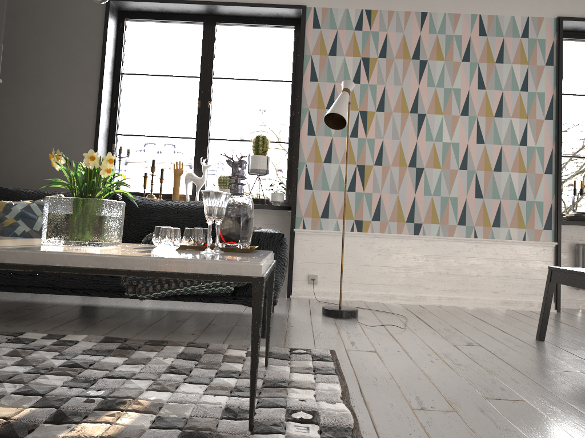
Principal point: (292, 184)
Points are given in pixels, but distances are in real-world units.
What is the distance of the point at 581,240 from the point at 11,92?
5.41m

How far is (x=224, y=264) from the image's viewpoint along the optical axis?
4.95 ft

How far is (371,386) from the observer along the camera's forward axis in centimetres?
201

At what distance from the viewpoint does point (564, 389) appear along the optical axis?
6.94 feet

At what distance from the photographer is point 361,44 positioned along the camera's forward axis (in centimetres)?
458

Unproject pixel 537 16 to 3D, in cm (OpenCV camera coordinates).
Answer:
(222, -152, 458)

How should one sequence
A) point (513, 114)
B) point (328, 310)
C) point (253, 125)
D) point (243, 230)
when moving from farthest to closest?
point (253, 125), point (513, 114), point (328, 310), point (243, 230)

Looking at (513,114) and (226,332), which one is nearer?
(226,332)

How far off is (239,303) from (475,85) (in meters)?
3.04

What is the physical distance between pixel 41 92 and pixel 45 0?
0.86 m

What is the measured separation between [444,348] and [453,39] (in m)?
2.94

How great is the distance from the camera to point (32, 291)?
2754mm

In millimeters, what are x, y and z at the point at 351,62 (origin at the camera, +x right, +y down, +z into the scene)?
(529, -1105, 4569)

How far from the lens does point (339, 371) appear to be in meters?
2.16

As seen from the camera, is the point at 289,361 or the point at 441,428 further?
the point at 289,361

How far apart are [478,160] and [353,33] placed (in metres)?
1.60

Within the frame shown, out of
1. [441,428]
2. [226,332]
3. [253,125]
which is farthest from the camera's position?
[253,125]

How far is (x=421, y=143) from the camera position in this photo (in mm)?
4502

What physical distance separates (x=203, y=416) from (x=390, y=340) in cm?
159

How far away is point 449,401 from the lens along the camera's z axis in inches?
74.3

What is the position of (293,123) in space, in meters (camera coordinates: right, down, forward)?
(0.01, -0.57, 4.74)

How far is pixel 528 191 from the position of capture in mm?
4453
